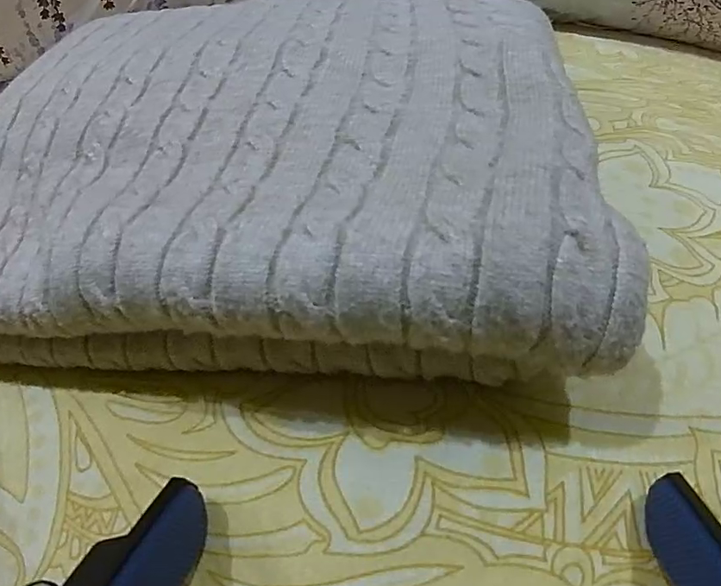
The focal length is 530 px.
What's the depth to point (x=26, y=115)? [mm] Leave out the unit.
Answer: 162
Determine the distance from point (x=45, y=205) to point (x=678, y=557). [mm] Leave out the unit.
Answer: 184
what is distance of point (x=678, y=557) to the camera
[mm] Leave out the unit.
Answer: 79
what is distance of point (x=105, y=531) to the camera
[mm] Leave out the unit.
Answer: 110
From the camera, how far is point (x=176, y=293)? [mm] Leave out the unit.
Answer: 106
